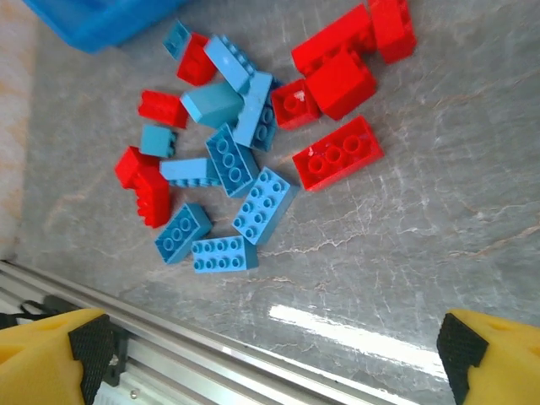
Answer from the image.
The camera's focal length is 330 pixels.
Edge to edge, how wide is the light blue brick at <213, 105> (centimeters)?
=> approximately 5.1 centimeters
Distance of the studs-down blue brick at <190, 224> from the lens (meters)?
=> approximately 0.329 meters
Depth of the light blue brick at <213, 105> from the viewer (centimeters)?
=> approximately 30.2 centimeters
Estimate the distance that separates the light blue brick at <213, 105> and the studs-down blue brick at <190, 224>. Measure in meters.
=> approximately 0.118 meters
